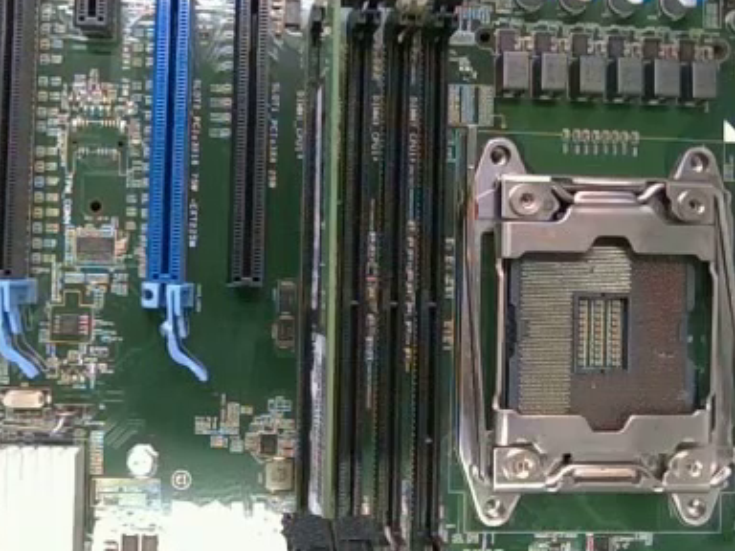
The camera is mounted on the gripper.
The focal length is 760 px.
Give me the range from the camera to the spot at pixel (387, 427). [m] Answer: 0.201 m
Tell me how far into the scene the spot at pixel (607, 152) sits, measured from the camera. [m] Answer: 0.212 m
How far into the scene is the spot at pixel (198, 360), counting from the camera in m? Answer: 0.195 m
